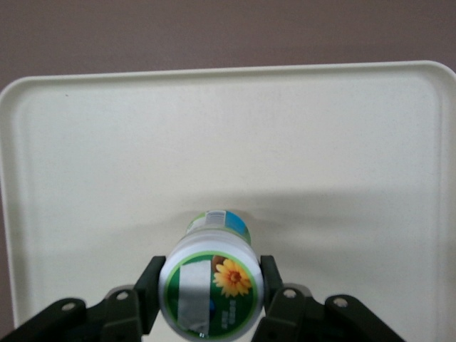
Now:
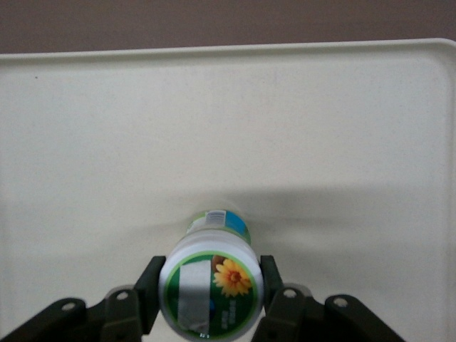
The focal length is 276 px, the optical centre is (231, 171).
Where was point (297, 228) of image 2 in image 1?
[299, 230]
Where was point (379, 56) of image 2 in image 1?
[373, 76]
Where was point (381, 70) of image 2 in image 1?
[375, 88]
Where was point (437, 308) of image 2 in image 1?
[427, 304]
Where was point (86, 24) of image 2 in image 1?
[111, 48]
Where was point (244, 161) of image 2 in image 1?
[251, 170]
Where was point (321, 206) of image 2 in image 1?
[321, 210]
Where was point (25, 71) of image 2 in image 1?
[57, 90]
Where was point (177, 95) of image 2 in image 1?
[192, 111]
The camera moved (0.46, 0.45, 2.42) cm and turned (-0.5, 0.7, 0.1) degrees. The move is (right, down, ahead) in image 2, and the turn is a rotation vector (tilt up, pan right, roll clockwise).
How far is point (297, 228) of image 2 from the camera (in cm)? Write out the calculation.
Match in image 1: (299, 230)
Lens distortion: small
Without the rotation = (299, 230) rotated by (0.5, -0.7, -0.1) degrees = (295, 227)
Parallax in x = 295 - 297 = -2 px, too small to triangulate
Depth ≈ 21.9 cm
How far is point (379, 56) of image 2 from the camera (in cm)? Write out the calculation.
Match in image 1: (373, 76)
Lens distortion: small
Without the rotation = (373, 76) rotated by (0.5, -0.7, -0.1) degrees = (369, 74)
Parallax in y = 74 - 56 = 18 px
Pixels from centre = 74 - 171 = -97 px
Depth = (focal length · move down - pixels from centre · move ahead) / parallax = (276 · 0.45 - (-97) · 2.42) / 18 = (124.2 - (-234.74)) / 18 = 358.94 / 18 = 19.9 cm
